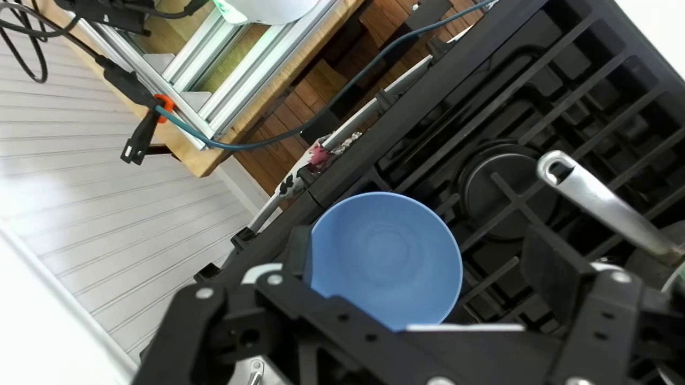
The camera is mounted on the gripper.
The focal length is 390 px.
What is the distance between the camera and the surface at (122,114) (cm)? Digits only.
125.1
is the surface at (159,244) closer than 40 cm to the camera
No
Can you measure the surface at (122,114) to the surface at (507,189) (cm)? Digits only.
122.9
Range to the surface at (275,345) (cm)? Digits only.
11.6
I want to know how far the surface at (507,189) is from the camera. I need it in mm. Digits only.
446
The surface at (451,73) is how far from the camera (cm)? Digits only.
44.3
